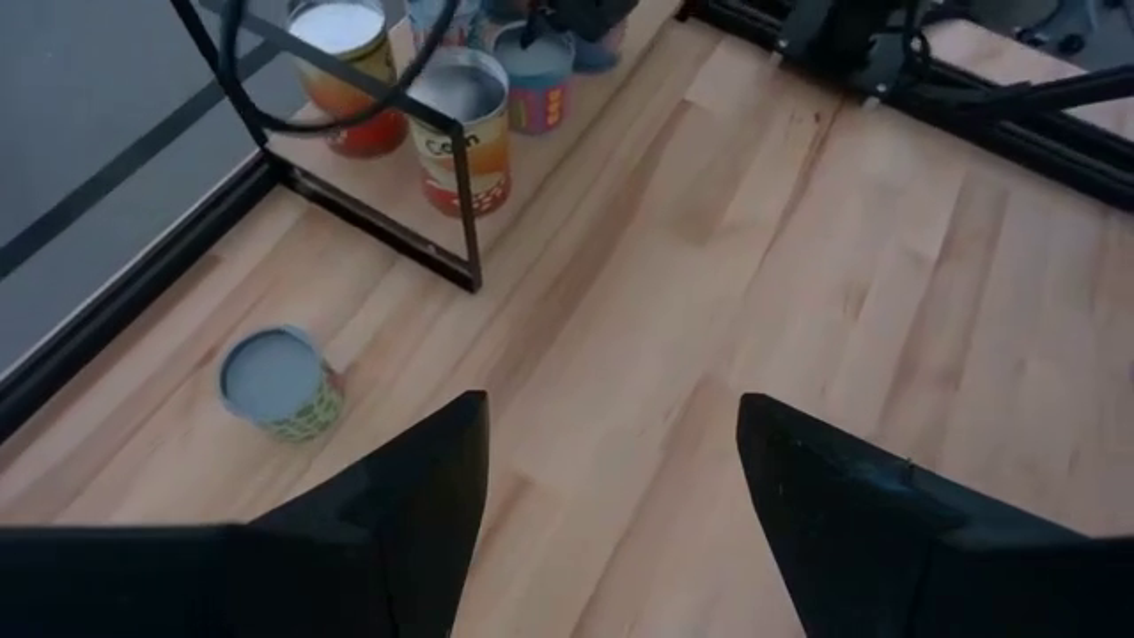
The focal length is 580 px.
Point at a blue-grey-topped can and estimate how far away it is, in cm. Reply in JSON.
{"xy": [280, 389], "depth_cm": 36.2}
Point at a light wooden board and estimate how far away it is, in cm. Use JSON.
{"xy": [782, 247], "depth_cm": 50.7}
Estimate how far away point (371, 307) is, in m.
0.449
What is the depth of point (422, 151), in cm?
38.5
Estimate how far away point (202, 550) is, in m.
0.034
